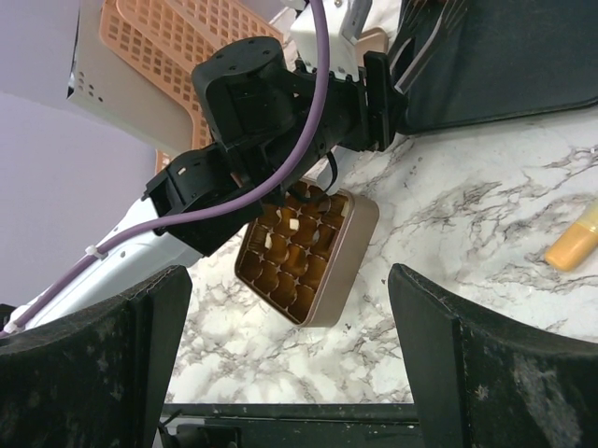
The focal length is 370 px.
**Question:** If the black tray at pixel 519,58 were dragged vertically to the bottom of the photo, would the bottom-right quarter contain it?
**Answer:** yes

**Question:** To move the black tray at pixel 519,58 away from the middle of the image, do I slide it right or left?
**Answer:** right

